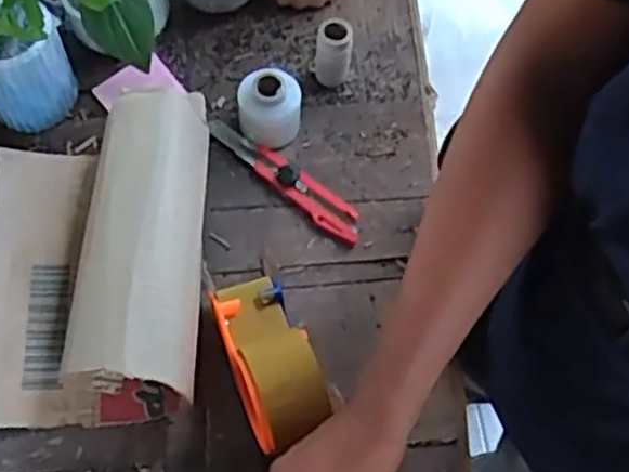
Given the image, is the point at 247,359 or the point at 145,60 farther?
the point at 145,60

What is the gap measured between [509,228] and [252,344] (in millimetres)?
232

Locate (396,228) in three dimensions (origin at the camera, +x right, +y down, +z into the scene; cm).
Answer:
(7.8, -0.7, 73.6)

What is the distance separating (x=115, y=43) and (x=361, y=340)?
364 millimetres

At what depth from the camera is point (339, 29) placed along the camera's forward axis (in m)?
0.758

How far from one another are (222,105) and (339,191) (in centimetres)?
15.3

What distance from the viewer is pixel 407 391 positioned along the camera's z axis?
49.1 centimetres

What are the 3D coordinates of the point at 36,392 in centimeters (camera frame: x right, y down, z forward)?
(-23.2, 13.0, 64.3)

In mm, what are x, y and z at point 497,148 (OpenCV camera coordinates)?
(109, -52, 461)

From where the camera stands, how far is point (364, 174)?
2.513ft

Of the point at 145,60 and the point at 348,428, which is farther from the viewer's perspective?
the point at 145,60

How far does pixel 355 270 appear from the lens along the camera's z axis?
71.6 centimetres

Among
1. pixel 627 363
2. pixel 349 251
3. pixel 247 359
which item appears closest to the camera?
pixel 627 363

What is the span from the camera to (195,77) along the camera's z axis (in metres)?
0.811

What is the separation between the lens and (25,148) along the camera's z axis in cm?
74.6

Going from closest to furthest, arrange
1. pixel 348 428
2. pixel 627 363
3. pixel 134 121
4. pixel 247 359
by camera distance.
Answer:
pixel 627 363, pixel 348 428, pixel 247 359, pixel 134 121

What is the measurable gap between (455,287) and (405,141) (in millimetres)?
322

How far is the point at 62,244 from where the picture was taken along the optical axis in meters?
0.701

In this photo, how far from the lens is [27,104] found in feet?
2.382

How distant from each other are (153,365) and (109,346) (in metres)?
0.035

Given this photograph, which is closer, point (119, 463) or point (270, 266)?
point (119, 463)

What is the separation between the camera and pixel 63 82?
74.9 cm

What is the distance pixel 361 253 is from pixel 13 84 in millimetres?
353
